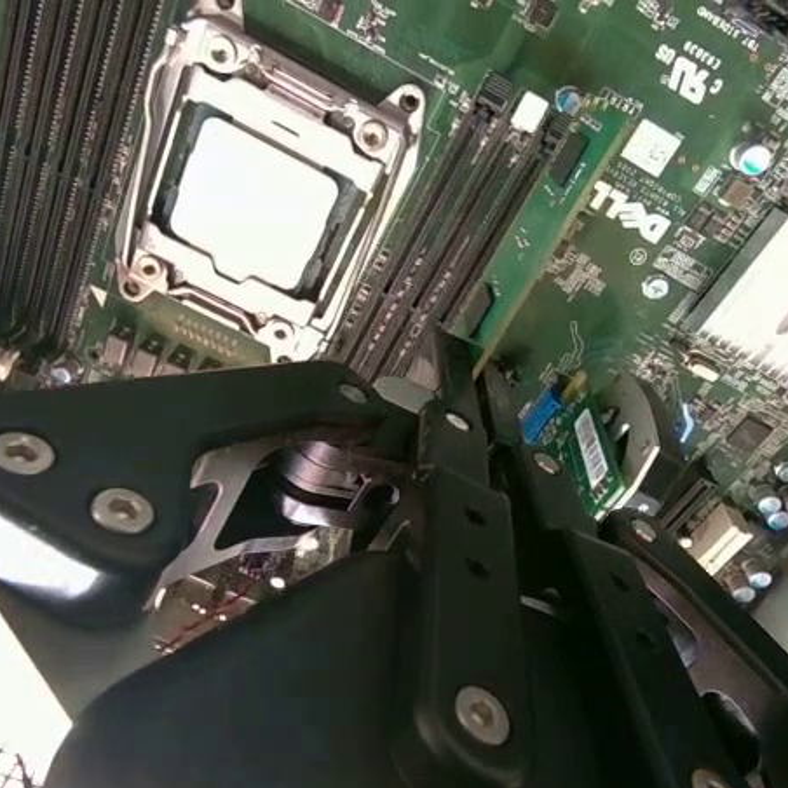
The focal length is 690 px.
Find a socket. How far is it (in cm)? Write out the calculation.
Location: (271, 183)
Endpoints: (213, 319), (305, 67)
Apparent size = √((305 − 213)² + (319 − 67)²) = 268 px
Physical size ≈ 8.3 cm
Depth = focal length × physical size / apparent size = 690 × 8.3 / 268 = 21.4 cm
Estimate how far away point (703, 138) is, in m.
0.194
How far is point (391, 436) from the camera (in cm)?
12.6
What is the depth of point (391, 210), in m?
0.208
